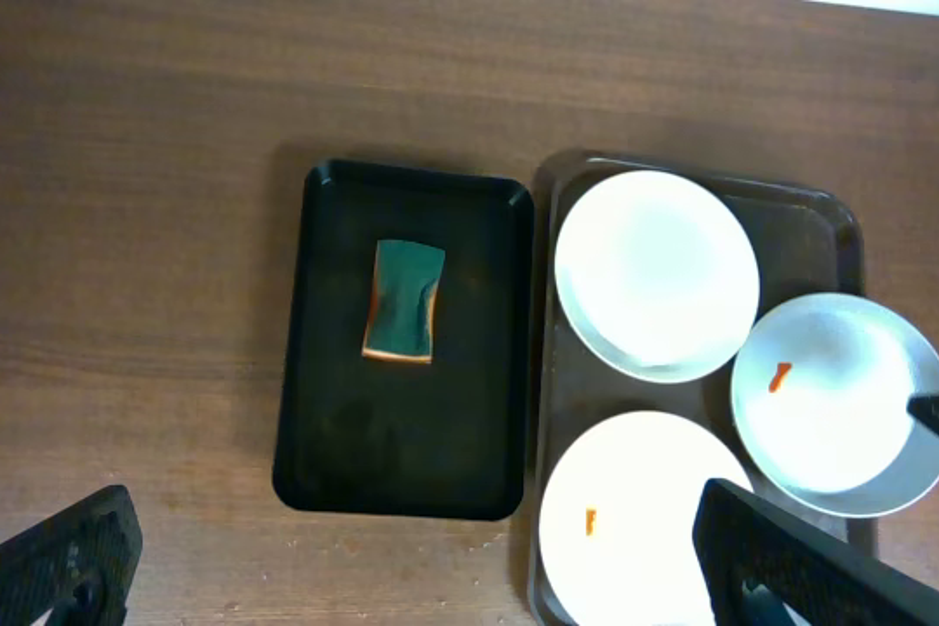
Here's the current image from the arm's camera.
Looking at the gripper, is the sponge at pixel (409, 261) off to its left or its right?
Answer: Left.
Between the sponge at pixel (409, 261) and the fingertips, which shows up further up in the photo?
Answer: The sponge at pixel (409, 261) is further up in the photo.
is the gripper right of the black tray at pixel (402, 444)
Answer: yes
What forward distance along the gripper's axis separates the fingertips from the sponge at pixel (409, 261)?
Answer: Around 36.3 cm to go.
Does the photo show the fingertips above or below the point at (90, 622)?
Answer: In the photo, the fingertips are above the point at (90, 622).
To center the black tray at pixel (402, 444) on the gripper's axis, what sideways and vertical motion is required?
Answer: It's 1.6 cm left and 22.5 cm down.
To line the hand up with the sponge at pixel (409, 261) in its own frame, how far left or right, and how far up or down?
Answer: Move the gripper 1.1 cm left and 9.3 cm down.
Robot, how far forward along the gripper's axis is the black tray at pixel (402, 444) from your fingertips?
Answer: 29.5 cm or so.
